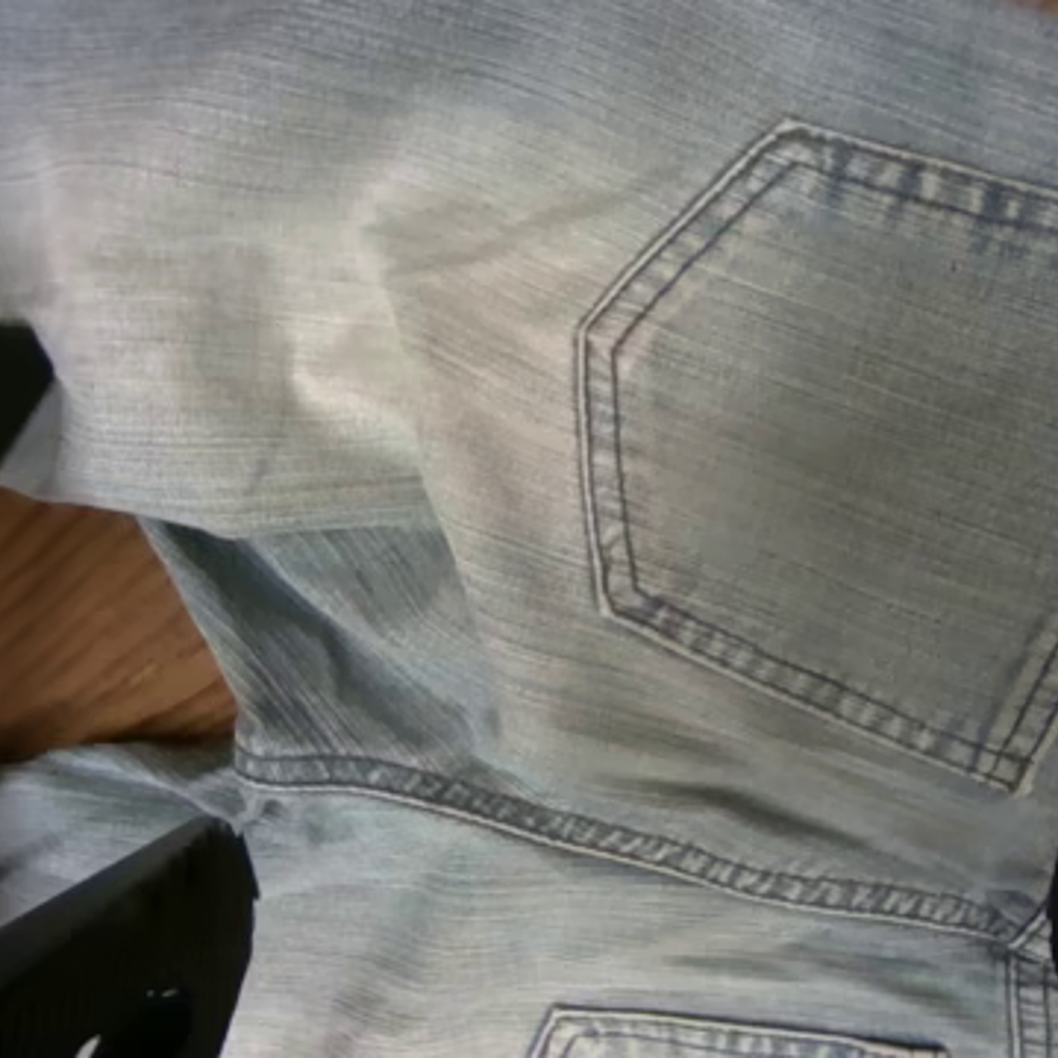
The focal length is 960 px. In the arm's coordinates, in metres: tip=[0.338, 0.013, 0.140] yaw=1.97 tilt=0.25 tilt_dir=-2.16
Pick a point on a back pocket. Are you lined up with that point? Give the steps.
Back pocket: at (927, 442)
Going straight down, the gripper lands at: (734, 541)
Gap right in the image: about 0.045 m
Gap up in the image: about 0.024 m
Image right, in the arm's axes = (cos(yaw), sin(yaw)) = (cos(1.97), sin(1.97)) = (-0.389, 0.921)
Image up, in the arm's axes = (-sin(yaw), cos(yaw)) = (-0.921, -0.389)
Move = gap right * image right + gap up * image up = 0.045 * (-0.389, 0.921) + 0.024 * (-0.921, -0.389) = (-0.040, 0.032) m
Target = tip + move = (0.338, 0.013) + (-0.040, 0.032) = (0.298, 0.045) m
Distance to move = sqrt((-0.040)^2 + 0.032^2) = 0.051 m
Lined up (within 0.02 m)? 0.051 >= 0.02, so no
